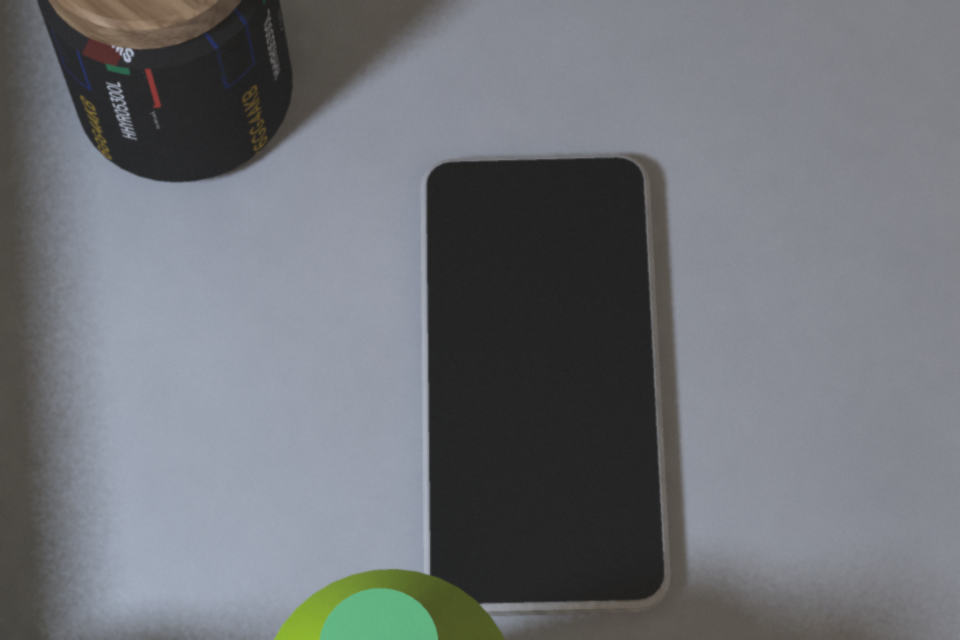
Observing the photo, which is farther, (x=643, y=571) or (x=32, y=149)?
(x=32, y=149)

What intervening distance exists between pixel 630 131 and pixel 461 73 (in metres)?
0.062

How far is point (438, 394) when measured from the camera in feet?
2.542

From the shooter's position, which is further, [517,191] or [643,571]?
[517,191]

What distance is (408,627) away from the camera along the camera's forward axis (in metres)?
0.606

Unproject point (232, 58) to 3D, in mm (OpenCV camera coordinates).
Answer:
(-78, -82, 756)

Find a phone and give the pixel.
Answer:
(542, 385)

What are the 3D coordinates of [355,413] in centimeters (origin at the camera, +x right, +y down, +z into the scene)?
(-4.0, 3.0, 78.2)

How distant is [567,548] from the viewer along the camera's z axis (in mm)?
753

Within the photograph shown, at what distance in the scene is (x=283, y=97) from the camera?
811mm

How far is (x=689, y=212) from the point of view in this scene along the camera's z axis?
80.9 cm

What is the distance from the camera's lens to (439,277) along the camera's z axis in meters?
0.792

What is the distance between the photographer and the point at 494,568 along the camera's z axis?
0.750m

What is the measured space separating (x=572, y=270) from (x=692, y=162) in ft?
0.200

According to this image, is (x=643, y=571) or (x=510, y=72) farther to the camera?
(x=510, y=72)

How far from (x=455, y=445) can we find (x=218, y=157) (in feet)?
0.418

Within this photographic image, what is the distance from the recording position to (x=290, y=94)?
0.822 metres

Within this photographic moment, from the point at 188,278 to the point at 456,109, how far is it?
4.30 inches
